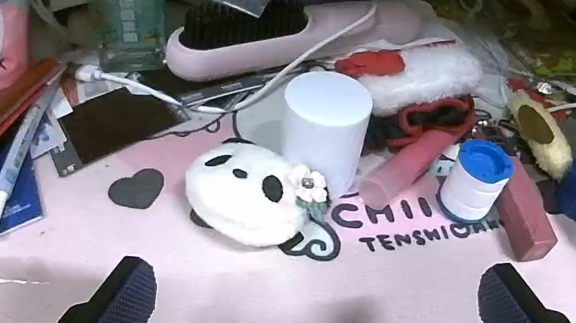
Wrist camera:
**If you cut the photo in half but wanted to keep the tube, which half would you keep, left or right?**
Right.

**Suppose the panda pouch leans over sideways onto the tube. Which side of the panda pouch should be propped, right or left, camera's view?**
Right.

**Calling sorted(objects, key=lambda o: o.y) on pixel coordinates with y pointing down, which is first, the panda pouch or the cup?**
The cup.

**If this picture were rotated 90 degrees counterclockwise, which of the panda pouch or the cup would be further left?**
The cup.

